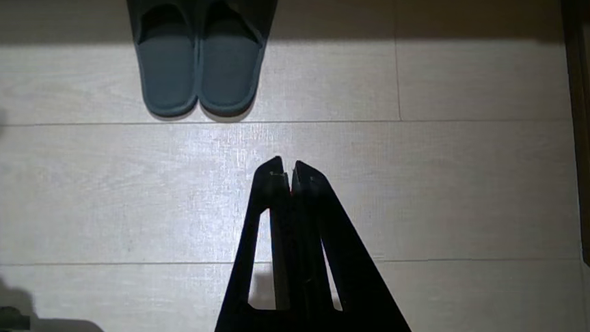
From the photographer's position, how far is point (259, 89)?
2.100ft

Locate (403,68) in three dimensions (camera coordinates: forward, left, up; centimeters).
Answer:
(66.4, -15.6, 14.1)

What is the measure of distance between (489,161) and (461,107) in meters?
0.086

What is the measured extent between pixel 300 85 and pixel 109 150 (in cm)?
28.8

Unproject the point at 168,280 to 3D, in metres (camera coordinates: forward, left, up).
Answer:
(0.576, 0.171, -0.155)

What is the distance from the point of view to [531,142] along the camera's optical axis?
65.9 centimetres

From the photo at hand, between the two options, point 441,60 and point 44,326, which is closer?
point 44,326

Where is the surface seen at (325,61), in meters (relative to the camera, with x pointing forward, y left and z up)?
(0.656, -0.043, 0.152)

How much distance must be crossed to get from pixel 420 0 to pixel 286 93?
0.249 meters

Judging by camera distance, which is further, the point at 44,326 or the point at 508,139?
the point at 508,139

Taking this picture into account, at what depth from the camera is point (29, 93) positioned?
608 millimetres

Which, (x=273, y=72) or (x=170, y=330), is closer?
(x=170, y=330)

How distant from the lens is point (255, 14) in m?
0.628

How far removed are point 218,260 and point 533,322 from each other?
1.423ft

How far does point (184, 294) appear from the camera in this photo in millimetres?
574

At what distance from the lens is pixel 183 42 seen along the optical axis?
626mm

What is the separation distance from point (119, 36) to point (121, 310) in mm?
392

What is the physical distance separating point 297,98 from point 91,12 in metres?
0.330

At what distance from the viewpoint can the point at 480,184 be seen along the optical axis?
0.640 m

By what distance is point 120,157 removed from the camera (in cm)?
60.3

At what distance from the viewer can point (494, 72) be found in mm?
674
